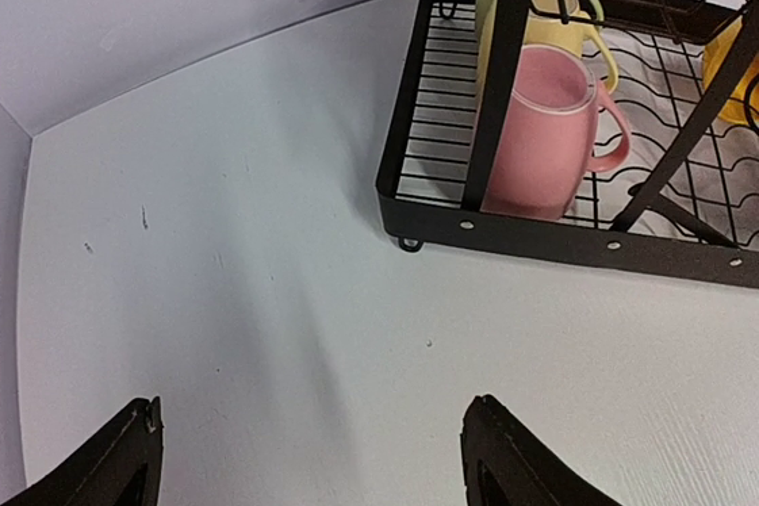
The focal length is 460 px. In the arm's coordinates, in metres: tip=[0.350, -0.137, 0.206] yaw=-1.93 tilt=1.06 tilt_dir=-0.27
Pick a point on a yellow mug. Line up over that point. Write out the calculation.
Yellow mug: at (549, 31)
Going straight down, the gripper lands at: (366, 454)
Error right in the picture ≈ 0.140 m
Error up in the picture ≈ 0.218 m
Picture right, in the arm's axes = (cos(yaw), sin(yaw)) = (cos(-1.93), sin(-1.93)) = (-0.352, -0.936)
Picture up, in the arm's axes = (-sin(yaw), cos(yaw)) = (0.936, -0.352)
Move = error right · picture right + error up · picture up = 0.140 · (-0.352, -0.936) + 0.218 · (0.936, -0.352) = (0.155, -0.208) m
New position = tip + move = (0.350, -0.137) + (0.155, -0.208) = (0.505, -0.345) m
Length of the move = √(0.155² + (-0.208)²) = 0.259 m
Lined up before the move (within 0.02 m)? 0.259 ≥ 0.02, so no
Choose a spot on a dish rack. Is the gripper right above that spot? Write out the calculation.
Dish rack: at (675, 211)
Going straight down, the gripper lands at: (366, 454)
Error right in the picture ≈ 0.189 m
Error up in the picture ≈ 0.097 m
Picture right, in the arm's axes = (cos(yaw), sin(yaw)) = (cos(-1.93), sin(-1.93)) = (-0.352, -0.936)
Picture up, in the arm's axes = (-sin(yaw), cos(yaw)) = (0.936, -0.352)
Move = error right · picture right + error up · picture up = 0.189 · (-0.352, -0.936) + 0.097 · (0.936, -0.352) = (0.024, -0.211) m
New position = tip + move = (0.350, -0.137) + (0.024, -0.211) = (0.374, -0.348) m
Length of the move = √(0.024² + (-0.211)²) = 0.212 m
Lined up (within 0.02 m)? 0.212 ≥ 0.02, so no
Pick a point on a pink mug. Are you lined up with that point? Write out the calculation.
Pink mug: at (544, 157)
Going straight down, the gripper lands at: (366, 454)
Error right in the picture ≈ 0.113 m
Error up in the picture ≈ 0.137 m
Picture right, in the arm's axes = (cos(yaw), sin(yaw)) = (cos(-1.93), sin(-1.93)) = (-0.352, -0.936)
Picture up, in the arm's axes = (-sin(yaw), cos(yaw)) = (0.936, -0.352)
Move = error right · picture right + error up · picture up = 0.113 · (-0.352, -0.936) + 0.137 · (0.936, -0.352) = (0.088, -0.154) m
New position = tip + move = (0.350, -0.137) + (0.088, -0.154) = (0.438, -0.291) m
Length of the move = √(0.088² + (-0.154)²) = 0.177 m
Lined up (within 0.02 m)? 0.177 ≥ 0.02, so no
